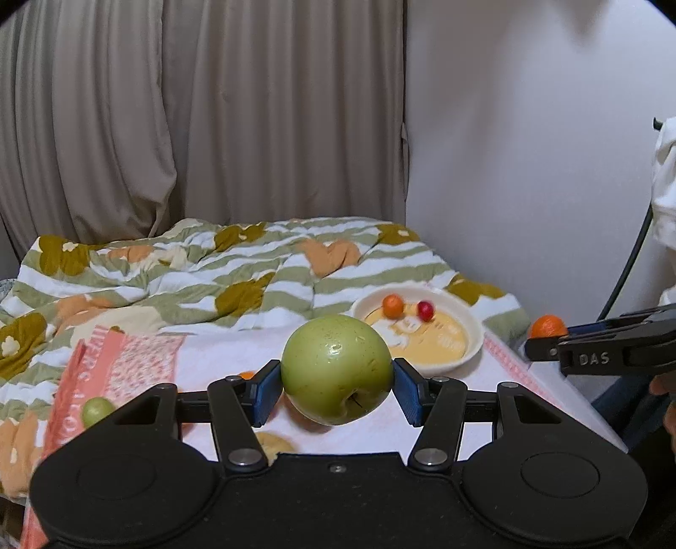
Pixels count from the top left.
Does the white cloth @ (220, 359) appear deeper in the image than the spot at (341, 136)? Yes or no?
no
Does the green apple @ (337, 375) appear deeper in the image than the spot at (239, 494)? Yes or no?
yes
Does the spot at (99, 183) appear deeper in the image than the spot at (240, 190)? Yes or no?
no
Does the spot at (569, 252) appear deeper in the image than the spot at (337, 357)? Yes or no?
yes
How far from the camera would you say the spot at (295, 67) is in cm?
about 112.2 centimetres
